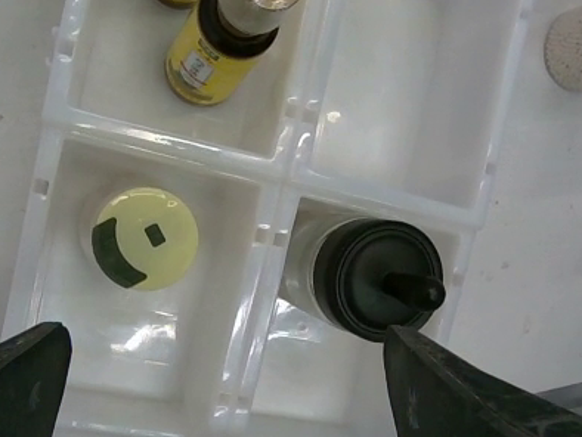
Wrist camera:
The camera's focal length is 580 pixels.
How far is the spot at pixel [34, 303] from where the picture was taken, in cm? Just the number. 27.4
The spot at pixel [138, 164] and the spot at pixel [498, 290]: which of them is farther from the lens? spot at pixel [498, 290]
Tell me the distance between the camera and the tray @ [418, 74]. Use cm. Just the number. 41.3
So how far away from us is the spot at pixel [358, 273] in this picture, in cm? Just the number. 28.4
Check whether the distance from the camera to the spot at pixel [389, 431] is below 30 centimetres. nope
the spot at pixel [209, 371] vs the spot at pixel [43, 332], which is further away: spot at pixel [209, 371]
